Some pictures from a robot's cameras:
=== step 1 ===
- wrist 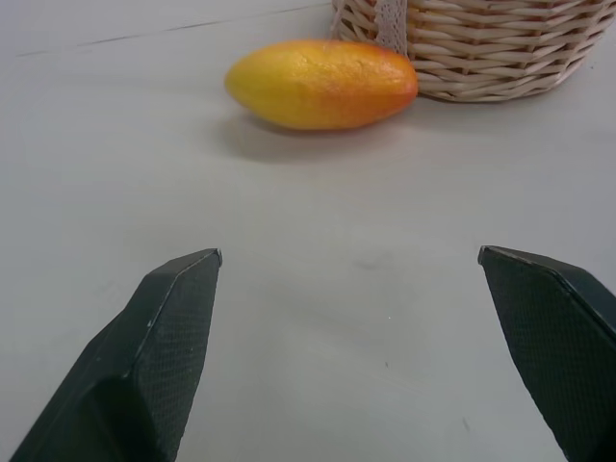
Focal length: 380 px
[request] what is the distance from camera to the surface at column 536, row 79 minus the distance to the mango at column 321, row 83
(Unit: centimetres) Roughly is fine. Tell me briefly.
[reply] Roughly 3 cm farther from the camera.
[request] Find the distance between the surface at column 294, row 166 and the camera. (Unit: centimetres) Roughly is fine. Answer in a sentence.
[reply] The depth is 21 cm.
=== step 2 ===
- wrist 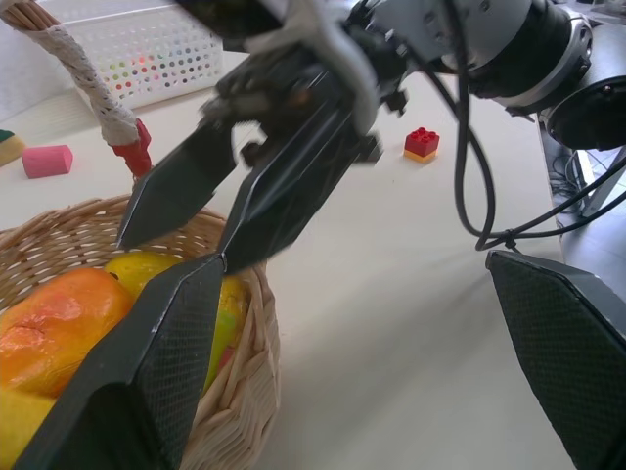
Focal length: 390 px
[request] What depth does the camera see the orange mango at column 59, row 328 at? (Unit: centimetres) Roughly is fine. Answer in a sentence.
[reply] That's 19 cm.
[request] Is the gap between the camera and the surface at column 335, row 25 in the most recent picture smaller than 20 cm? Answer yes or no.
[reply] yes
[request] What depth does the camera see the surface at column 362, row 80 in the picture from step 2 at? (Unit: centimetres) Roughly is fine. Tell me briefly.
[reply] Depth: 14 cm.
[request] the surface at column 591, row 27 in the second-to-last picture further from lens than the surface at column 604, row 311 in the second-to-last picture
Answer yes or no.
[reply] yes
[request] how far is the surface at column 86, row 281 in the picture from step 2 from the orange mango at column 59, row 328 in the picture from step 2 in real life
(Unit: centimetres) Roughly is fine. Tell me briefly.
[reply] Just about 4 cm.
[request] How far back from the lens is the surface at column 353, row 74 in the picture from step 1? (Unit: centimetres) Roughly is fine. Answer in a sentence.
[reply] The depth is 21 cm.
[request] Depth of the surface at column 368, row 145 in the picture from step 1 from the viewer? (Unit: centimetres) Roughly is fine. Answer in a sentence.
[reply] I'd say 22 cm.
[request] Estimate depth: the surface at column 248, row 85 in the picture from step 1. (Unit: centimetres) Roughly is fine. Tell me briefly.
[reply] Roughly 21 cm.
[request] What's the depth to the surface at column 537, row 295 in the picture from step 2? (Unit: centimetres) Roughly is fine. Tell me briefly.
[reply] 8 cm.
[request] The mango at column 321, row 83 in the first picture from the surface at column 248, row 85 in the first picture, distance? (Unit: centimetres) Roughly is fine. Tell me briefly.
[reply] Somewhere around 4 cm.
